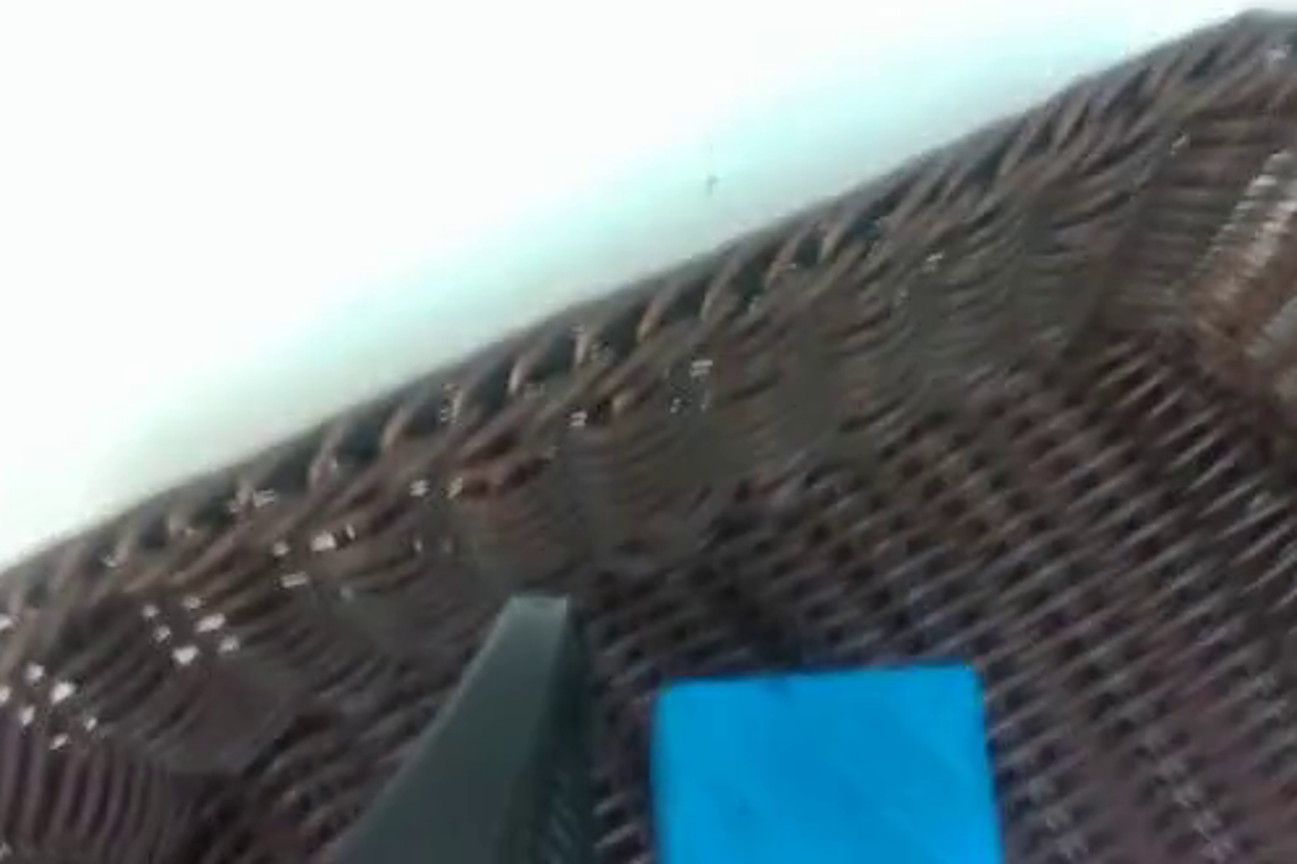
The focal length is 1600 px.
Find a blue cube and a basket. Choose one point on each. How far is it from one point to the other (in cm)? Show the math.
Blue cube: pixel (828, 766), depth: about 24.6 cm
Basket: pixel (1079, 408), depth: about 32.6 cm
Gap in the image plane: about 7.7 cm
Depth gap = 32.6 - 24.6 = 8.0 cm
Straight-line distance = sqrt(gap in the image plane^2 + depth gap^2) = sqrt(7.7^2 + 8.0^2) = 11.1 cm
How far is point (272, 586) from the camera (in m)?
0.264
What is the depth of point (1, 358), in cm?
32.9
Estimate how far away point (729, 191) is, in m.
0.352
